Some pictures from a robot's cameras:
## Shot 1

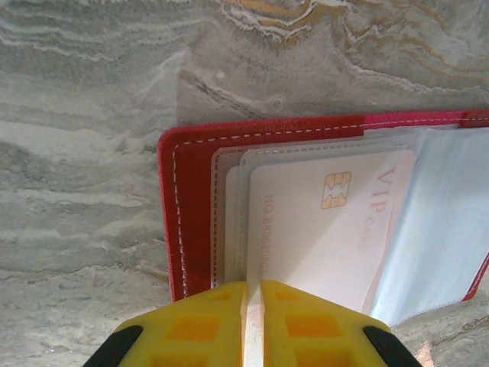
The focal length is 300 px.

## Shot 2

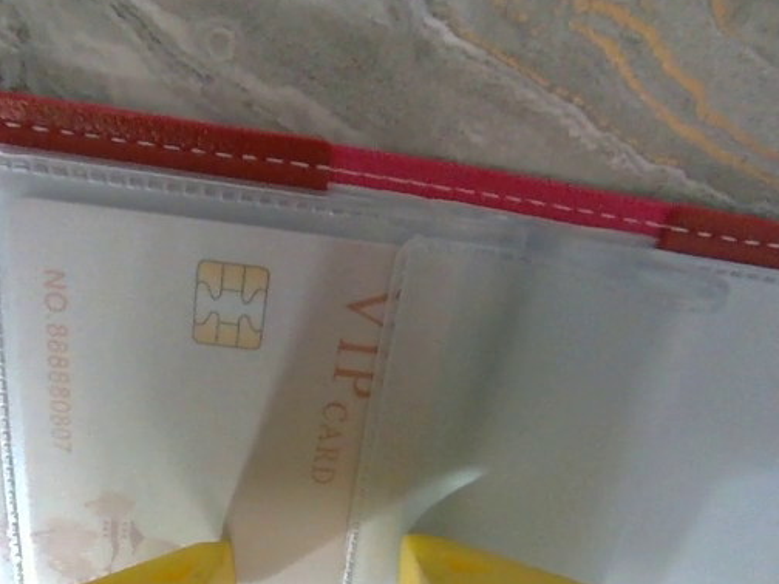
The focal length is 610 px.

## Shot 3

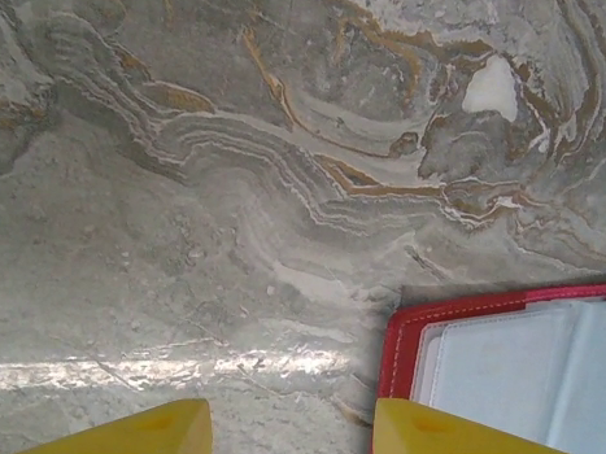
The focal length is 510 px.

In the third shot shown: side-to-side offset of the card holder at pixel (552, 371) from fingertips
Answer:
9.8 cm to the right
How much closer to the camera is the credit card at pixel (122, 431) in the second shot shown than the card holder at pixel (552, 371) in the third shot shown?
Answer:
10.4 cm
